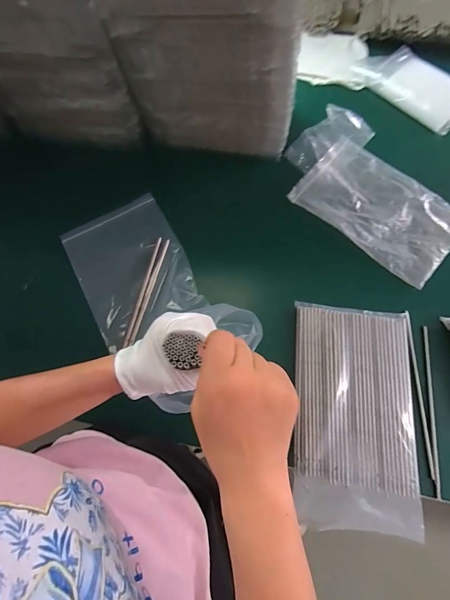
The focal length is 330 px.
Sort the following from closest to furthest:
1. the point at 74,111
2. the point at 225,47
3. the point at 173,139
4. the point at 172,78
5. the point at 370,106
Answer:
1. the point at 225,47
2. the point at 172,78
3. the point at 74,111
4. the point at 173,139
5. the point at 370,106

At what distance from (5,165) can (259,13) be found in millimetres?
641

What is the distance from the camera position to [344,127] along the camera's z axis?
0.668 m

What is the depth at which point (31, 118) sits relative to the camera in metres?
0.603

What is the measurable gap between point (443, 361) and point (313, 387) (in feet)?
0.727

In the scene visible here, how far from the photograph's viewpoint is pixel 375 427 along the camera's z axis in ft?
1.732

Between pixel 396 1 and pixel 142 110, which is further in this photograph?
pixel 396 1

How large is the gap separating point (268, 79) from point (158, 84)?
183 millimetres

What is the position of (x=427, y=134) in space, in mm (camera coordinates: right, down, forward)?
(426, -353, 680)

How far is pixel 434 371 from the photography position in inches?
22.40

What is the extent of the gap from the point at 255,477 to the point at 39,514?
0.142 m

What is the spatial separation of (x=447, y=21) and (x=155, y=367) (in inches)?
36.11

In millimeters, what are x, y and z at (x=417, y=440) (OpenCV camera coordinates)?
(291, 209, 537)

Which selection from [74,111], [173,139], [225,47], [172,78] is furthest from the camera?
[173,139]

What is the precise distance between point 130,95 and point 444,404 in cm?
73.1

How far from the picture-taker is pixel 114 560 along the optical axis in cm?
25.1

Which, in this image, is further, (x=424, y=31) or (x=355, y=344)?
(x=424, y=31)

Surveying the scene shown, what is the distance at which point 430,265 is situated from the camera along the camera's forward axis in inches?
23.78

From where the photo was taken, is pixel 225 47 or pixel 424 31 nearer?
pixel 225 47

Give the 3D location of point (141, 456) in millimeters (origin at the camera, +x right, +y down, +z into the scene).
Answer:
(-105, 191, 430)

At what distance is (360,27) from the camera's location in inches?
28.67

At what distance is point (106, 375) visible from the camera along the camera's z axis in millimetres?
355

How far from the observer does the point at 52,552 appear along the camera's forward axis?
0.214 m
